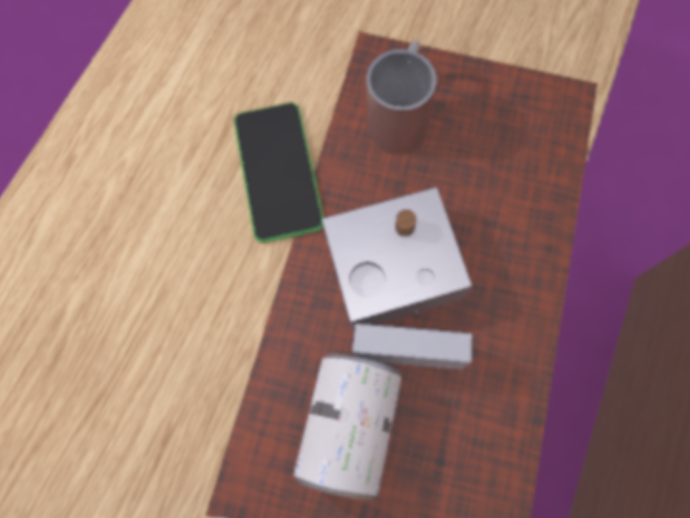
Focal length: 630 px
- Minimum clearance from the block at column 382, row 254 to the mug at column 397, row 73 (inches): 2.7
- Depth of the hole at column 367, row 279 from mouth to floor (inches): 0.5
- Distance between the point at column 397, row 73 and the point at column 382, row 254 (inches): 7.7
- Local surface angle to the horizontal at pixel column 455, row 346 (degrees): 0
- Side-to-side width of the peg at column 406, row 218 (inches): 0.8
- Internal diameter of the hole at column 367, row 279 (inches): 1.4
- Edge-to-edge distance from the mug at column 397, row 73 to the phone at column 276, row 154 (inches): 2.7
